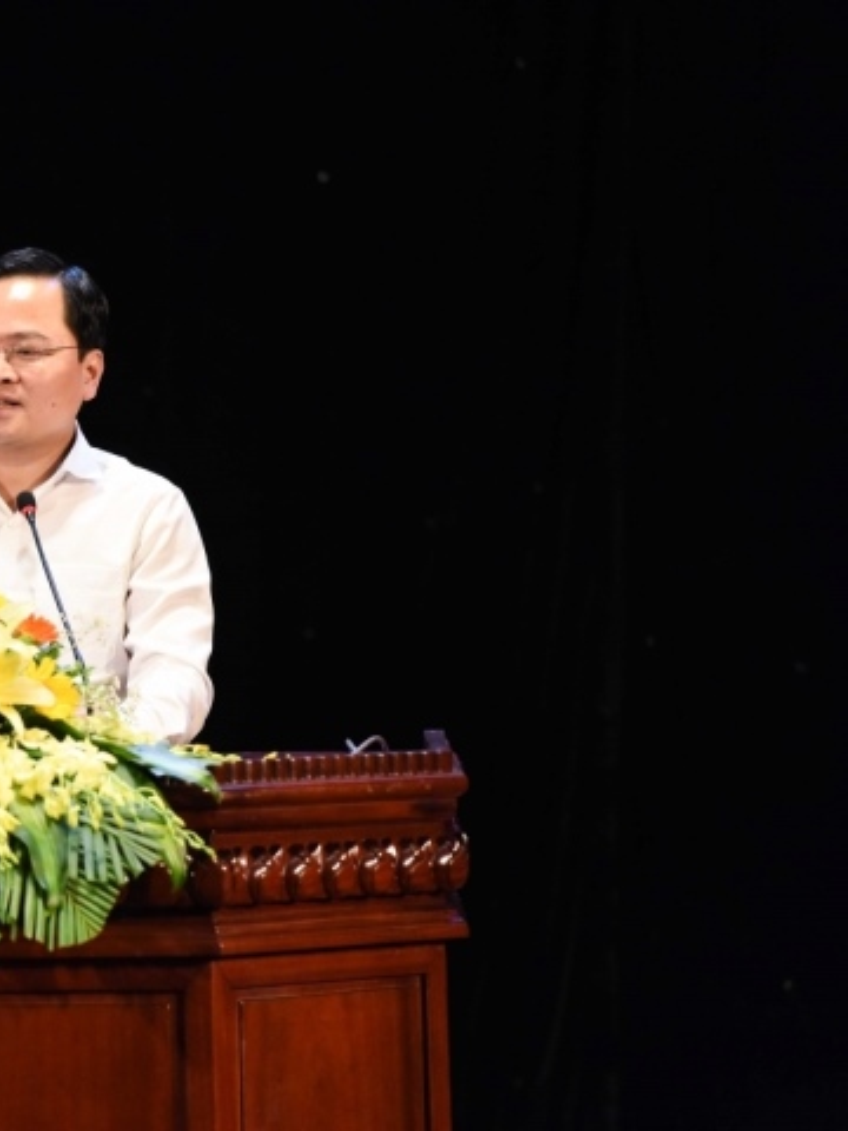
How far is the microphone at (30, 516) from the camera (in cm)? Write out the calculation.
Opposite edges: (24, 491), (82, 675)
Real size parallel to the image plane: about 24.0 cm
Size in the image = sqrt((82 - 24)^2 + (675 - 491)^2) = 193 px
Focal length: about 5090 px
Depth = focal length * real size / size in the image = 5090 * 24.0 / 193 = 633.0 cm
